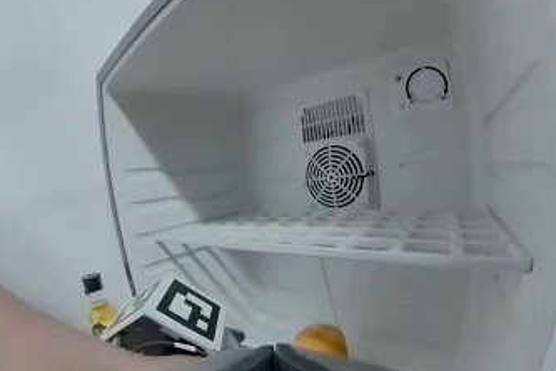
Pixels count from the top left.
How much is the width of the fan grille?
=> Around 3.0 inches
